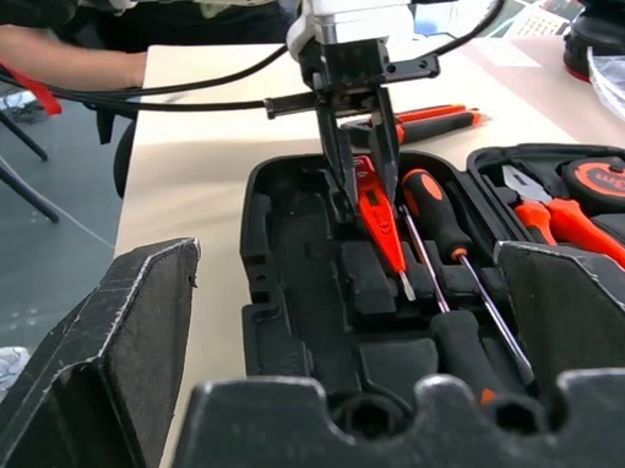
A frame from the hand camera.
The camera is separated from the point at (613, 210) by 31.1 centimetres.
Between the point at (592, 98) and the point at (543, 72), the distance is 8.5 centimetres.
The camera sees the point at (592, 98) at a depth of 51.1 centimetres.
